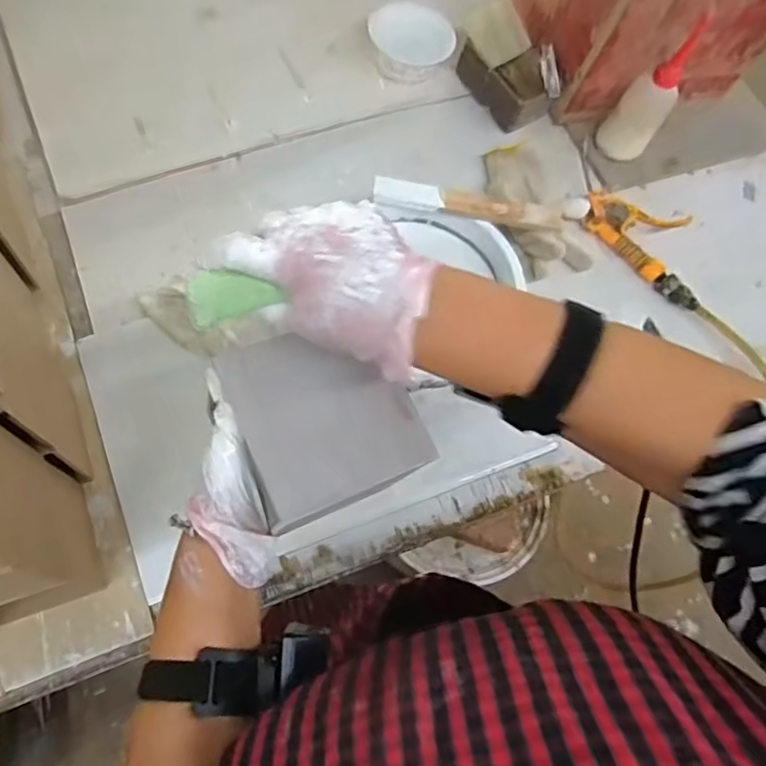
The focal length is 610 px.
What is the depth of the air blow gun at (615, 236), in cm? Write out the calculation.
Opposite edges: (586, 211), (701, 305)
Real size across the view ≈ 18.0 cm
Size in pixels = sqrt((701 - 586)^2 + (305 - 211)^2) = 149 px
Depth = focal length * real size / size in pixels = 610 * 18.0 / 149 = 73.7 cm
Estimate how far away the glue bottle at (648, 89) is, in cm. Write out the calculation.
Opposite edges: (707, 23), (606, 158)
Real size across the view ≈ 20.5 cm
Size in pixels = sqrt((707 - 606)^2 + (158 - 23)^2) = 169 px
Depth = focal length * real size / size in pixels = 610 * 20.5 / 169 = 74.0 cm
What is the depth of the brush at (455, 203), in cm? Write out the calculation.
Opposite edges: (372, 189), (564, 223)
Real size across the view ≈ 20.7 cm
Size in pixels = sqrt((564 - 372)^2 + (223 - 189)^2) = 195 px
Depth = focal length * real size / size in pixels = 610 * 20.7 / 195 = 64.8 cm
